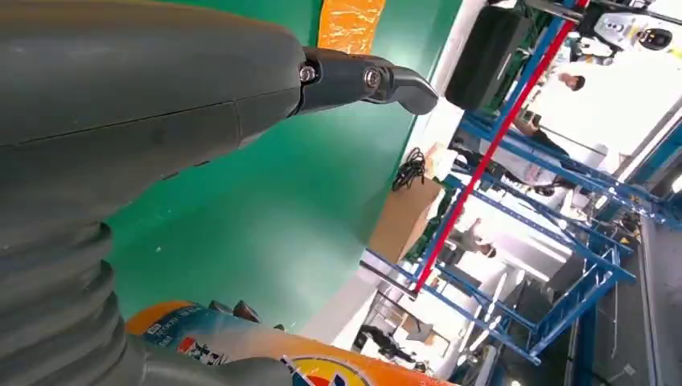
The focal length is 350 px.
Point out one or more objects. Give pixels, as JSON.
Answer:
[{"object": "green table", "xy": [266, 202]}]

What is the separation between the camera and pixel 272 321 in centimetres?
75.9

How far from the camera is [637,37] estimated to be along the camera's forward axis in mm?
2976
